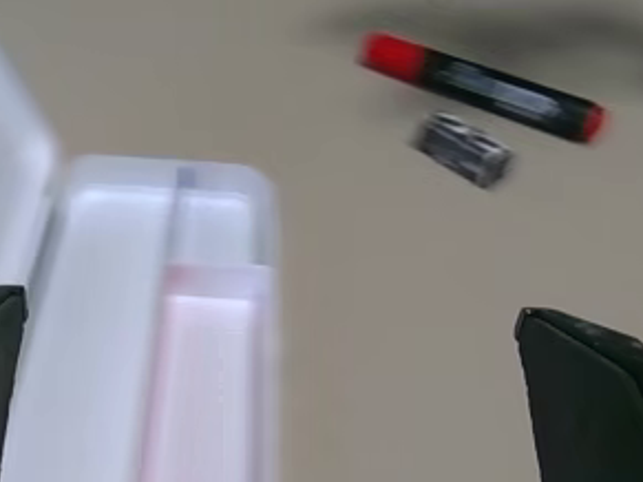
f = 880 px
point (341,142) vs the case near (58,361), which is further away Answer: Point (341,142).
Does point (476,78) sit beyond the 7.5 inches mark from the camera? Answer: Yes
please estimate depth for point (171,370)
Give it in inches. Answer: The camera is 11.3 inches from point (171,370).
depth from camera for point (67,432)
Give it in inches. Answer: Depth: 10.4 inches.
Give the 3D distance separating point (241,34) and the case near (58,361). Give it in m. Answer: Roughly 0.251 meters in a straight line.
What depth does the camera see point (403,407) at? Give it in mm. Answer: Roughly 290 millimeters.
